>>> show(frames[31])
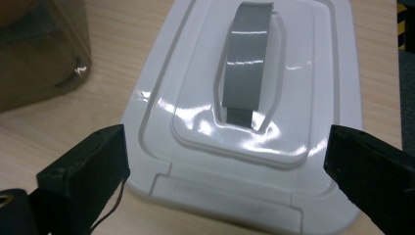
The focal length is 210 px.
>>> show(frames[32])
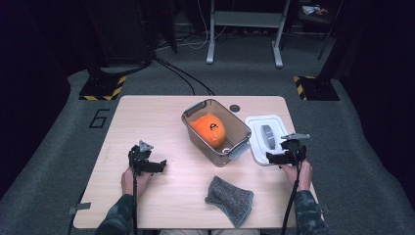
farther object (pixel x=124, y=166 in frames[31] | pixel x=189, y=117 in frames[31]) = pixel x=189, y=117 in frames[31]
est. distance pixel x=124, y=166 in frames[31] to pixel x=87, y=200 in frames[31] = 2cm
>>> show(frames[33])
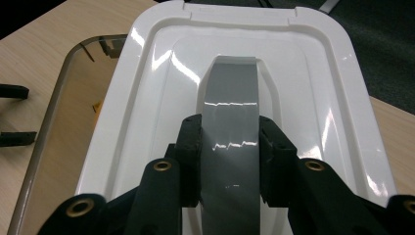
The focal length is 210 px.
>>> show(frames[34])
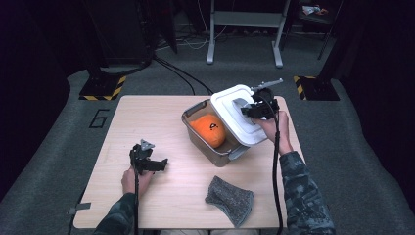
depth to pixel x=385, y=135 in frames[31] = 16cm
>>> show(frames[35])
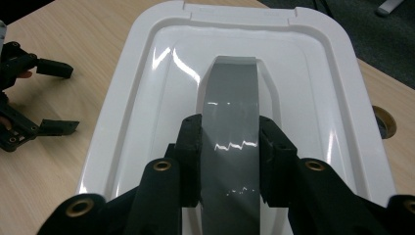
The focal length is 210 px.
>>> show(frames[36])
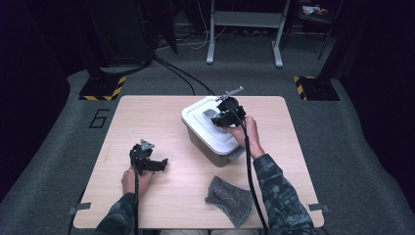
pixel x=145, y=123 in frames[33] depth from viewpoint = 13cm
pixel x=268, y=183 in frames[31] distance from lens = 14cm
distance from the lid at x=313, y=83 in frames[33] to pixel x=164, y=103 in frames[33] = 11cm
